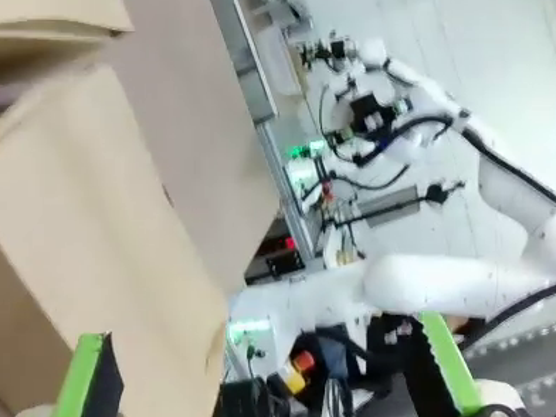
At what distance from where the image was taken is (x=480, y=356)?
3848mm

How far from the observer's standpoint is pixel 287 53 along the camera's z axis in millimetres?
2454

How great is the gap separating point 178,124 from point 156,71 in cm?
7.6

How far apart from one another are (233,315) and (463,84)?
280.4 centimetres

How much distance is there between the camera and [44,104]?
0.881 feet

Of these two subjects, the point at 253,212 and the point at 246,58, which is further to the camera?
the point at 246,58

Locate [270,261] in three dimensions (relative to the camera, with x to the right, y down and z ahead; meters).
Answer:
(-0.033, 0.238, 2.297)

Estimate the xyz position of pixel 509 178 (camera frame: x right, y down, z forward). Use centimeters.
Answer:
(44.5, -5.7, 91.9)

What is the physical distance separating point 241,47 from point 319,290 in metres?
1.546

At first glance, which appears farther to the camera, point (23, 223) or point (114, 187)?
point (114, 187)

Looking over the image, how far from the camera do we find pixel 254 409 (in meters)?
0.807

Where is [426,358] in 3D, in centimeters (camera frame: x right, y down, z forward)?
(3.9, 3.9, 12.7)

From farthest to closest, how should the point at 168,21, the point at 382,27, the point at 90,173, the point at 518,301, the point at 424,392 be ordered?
1. the point at 382,27
2. the point at 518,301
3. the point at 168,21
4. the point at 90,173
5. the point at 424,392

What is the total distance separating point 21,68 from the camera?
0.338 meters

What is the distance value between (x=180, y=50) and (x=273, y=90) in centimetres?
151.3

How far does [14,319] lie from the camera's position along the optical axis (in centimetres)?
23.3

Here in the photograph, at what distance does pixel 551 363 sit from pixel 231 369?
344.7 centimetres

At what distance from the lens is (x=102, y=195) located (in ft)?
1.024

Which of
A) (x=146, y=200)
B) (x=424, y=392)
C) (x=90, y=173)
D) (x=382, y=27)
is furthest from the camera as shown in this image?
(x=382, y=27)

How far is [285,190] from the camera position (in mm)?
2233

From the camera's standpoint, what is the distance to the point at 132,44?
596mm

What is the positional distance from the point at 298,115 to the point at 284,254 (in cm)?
69.8
